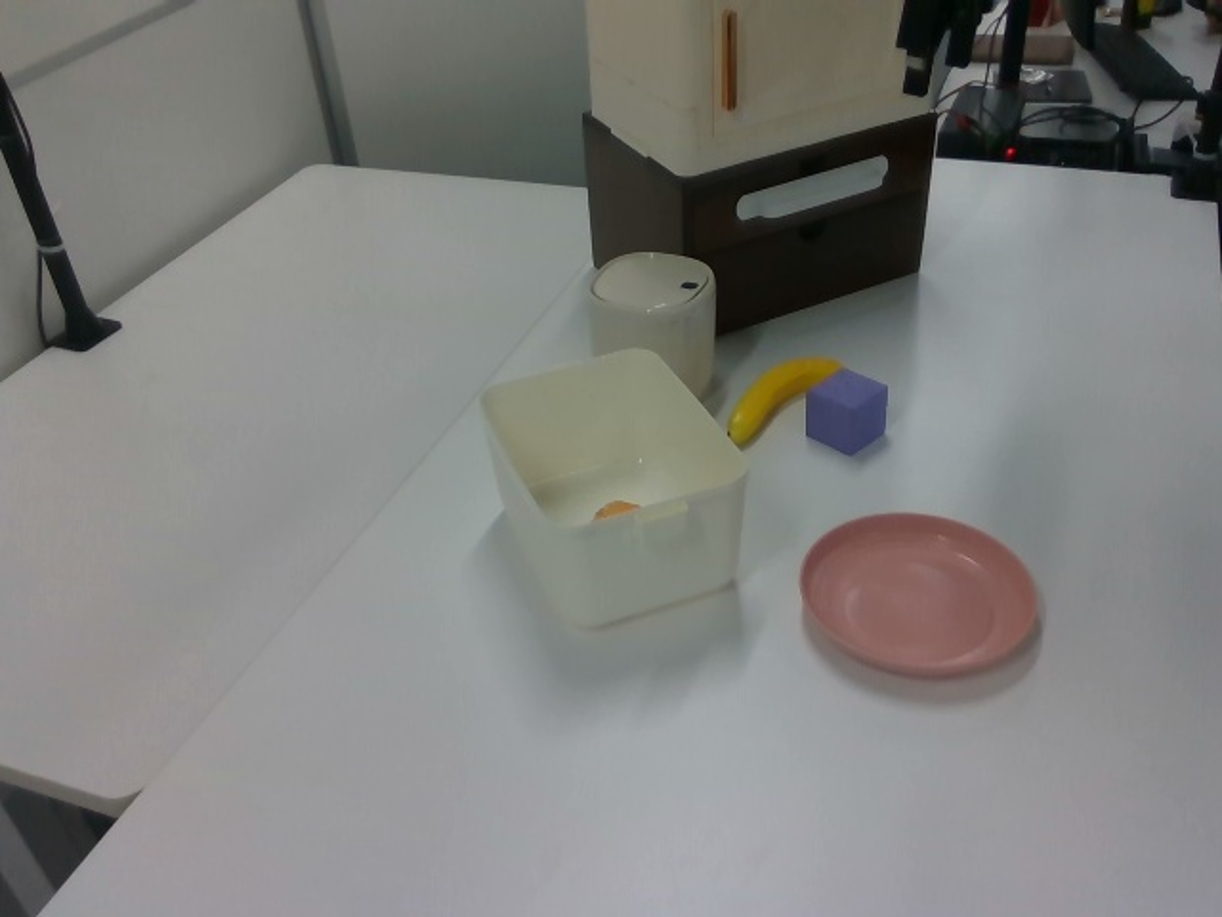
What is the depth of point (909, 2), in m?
0.981
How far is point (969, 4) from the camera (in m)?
1.039
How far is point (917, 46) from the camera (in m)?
0.992
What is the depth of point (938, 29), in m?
1.003
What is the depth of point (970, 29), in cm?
107.7
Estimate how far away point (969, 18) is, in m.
1.072
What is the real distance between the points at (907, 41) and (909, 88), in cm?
4.8
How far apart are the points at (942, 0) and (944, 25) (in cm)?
2.0
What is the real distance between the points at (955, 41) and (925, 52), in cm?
11.4
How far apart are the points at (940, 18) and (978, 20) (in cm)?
7.1
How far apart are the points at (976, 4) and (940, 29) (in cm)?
6.8
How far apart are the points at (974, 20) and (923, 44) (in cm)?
11.3
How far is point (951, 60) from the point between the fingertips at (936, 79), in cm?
4.3
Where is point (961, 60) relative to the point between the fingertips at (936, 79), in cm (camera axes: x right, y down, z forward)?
2.9, -2.5, 2.1
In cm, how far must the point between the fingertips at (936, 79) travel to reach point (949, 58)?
4.4
